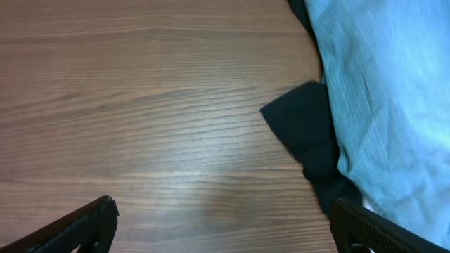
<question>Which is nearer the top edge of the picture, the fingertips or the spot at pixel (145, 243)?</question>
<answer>The fingertips are closer to the top edge than the spot at pixel (145, 243).</answer>
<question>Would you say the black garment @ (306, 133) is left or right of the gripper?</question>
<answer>Right.</answer>
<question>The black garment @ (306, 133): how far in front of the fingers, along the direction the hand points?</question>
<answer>21.4 cm ahead.</answer>
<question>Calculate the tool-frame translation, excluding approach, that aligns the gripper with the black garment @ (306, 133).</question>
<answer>It's 11.5 cm to the right and 7.1 cm down.</answer>
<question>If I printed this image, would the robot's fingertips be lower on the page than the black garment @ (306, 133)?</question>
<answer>Yes.</answer>
